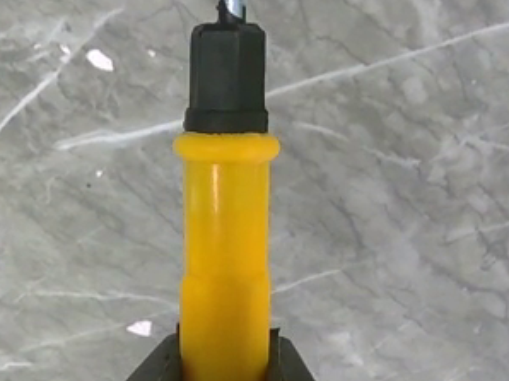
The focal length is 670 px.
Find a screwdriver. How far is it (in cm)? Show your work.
Pixel: (228, 149)
Opposite edges: (185, 202), (267, 202)
Size in pixels = 267 − 185 = 82 px
Physical size ≈ 1.5 cm
Distance = focal length × physical size ÷ size in pixels = 670 × 1.5 ÷ 82 = 12.3 cm
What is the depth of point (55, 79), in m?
0.20
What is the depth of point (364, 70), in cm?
20.9
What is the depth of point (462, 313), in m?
0.27
